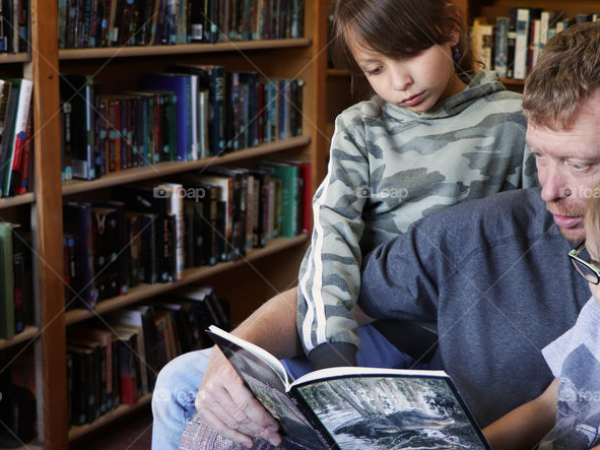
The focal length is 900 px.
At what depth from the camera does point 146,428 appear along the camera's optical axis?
9.29ft

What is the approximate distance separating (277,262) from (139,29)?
3.76 feet

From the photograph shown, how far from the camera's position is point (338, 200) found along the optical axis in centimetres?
163

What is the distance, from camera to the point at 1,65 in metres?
2.48

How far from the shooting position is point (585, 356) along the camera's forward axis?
1.17 metres

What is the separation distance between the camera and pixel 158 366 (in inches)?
113

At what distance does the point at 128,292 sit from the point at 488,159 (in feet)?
4.70

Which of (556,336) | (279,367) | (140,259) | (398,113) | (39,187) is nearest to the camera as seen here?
(279,367)

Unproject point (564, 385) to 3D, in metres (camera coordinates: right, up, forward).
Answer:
(0.36, -0.22, 1.20)

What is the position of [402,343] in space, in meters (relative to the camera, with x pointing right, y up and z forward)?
(0.18, -0.21, 1.57)

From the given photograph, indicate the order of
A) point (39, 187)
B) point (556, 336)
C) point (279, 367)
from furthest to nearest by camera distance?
point (39, 187)
point (556, 336)
point (279, 367)

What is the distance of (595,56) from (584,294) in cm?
36

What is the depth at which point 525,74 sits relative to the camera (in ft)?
12.8

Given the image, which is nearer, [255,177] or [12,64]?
[12,64]

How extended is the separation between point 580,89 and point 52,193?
1.54 meters

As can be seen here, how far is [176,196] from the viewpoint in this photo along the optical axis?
2.85 meters

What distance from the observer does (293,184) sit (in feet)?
11.1

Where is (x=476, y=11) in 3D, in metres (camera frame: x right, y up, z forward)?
(0.82, 0.99, 4.13)

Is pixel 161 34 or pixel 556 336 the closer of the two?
pixel 556 336

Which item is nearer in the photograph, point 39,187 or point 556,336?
point 556,336

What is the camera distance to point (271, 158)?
3.51 meters

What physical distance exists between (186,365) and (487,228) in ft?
1.89

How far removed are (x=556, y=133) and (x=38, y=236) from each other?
153 cm
